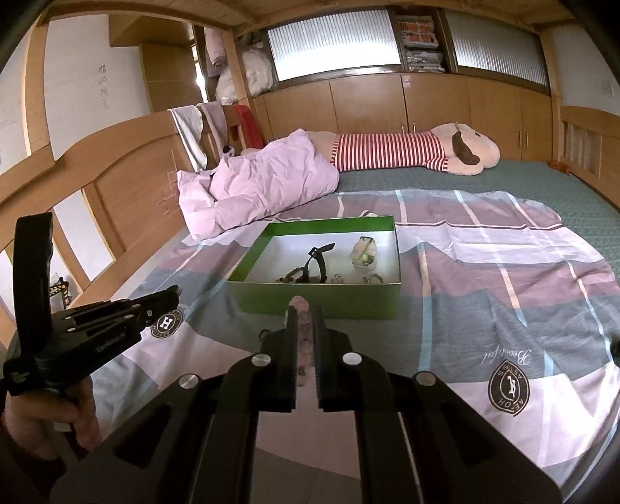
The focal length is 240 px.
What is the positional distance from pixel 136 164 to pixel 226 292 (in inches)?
20.32

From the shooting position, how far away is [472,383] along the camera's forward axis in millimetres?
211

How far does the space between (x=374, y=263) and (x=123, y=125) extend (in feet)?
2.587

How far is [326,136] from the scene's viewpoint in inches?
41.44

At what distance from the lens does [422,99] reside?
952 millimetres

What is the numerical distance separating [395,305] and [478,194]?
581mm

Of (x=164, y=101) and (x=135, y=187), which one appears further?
(x=164, y=101)

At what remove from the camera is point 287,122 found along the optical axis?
121.3cm

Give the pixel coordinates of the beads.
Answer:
(304, 341)

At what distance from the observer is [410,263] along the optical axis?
43.1 cm

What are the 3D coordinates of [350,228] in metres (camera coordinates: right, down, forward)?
(0.093, -0.051, 0.494)

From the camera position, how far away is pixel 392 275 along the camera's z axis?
401mm

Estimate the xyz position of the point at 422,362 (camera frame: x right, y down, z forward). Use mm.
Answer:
(152, 144, 263)

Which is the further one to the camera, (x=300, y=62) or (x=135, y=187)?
(x=300, y=62)

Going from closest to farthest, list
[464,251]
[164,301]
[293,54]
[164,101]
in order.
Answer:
[164,301] < [464,251] < [293,54] < [164,101]

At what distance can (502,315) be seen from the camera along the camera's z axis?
261 mm

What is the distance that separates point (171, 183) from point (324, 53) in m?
1.080

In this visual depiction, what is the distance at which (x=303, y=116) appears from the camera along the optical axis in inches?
46.30
